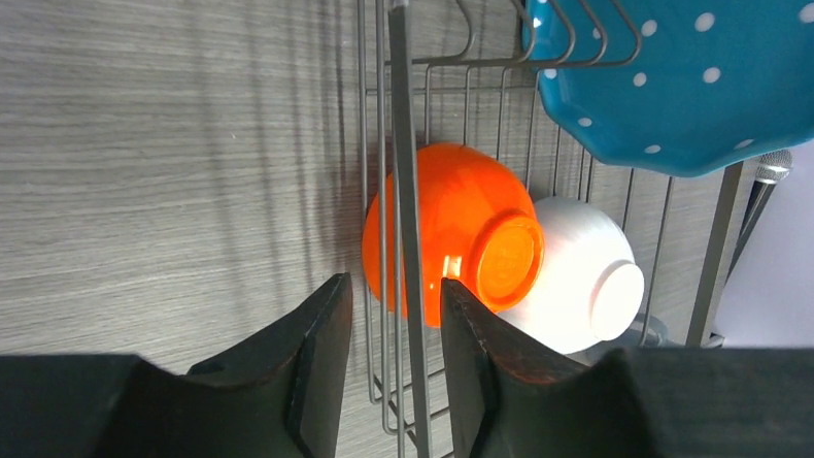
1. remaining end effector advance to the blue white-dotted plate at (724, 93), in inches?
4
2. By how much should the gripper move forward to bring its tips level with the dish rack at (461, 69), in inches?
7
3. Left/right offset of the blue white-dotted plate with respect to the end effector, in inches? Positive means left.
-6
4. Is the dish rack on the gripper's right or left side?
right
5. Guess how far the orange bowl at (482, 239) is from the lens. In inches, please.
8
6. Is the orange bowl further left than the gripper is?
No
